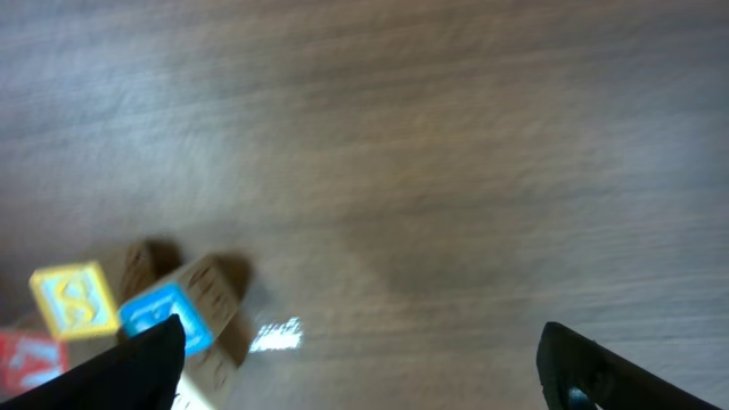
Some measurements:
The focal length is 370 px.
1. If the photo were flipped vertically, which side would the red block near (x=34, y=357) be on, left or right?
left
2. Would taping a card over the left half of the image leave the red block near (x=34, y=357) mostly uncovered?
no
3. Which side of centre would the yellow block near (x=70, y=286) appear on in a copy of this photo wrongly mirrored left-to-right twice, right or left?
left
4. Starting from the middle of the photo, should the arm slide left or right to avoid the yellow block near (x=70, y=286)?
right
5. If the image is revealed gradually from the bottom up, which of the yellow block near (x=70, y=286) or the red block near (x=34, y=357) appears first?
the red block
